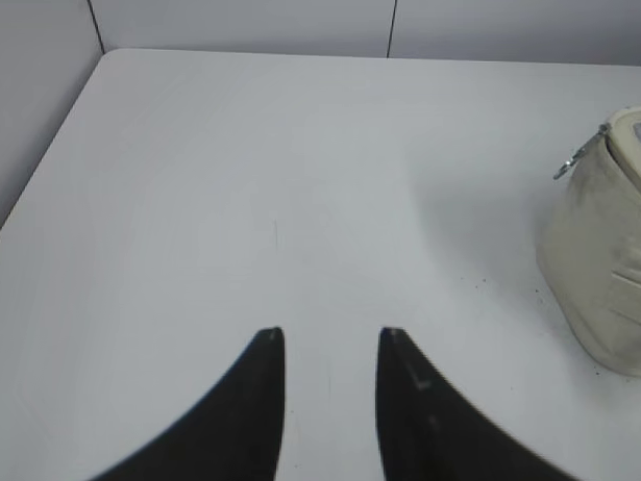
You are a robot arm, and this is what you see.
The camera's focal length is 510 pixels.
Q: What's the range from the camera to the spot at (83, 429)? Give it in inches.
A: approximately 13.9 in
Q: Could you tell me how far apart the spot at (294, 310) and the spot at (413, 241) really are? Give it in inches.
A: approximately 5.2 in
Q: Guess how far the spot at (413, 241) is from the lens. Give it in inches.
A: approximately 18.6 in
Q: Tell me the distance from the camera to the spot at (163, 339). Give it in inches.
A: approximately 15.7 in
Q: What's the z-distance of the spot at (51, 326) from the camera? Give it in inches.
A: approximately 15.9 in
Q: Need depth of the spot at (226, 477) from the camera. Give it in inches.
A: approximately 2.6 in
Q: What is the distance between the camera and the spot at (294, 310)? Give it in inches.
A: approximately 16.5 in
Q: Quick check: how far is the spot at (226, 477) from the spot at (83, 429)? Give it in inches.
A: approximately 13.3 in
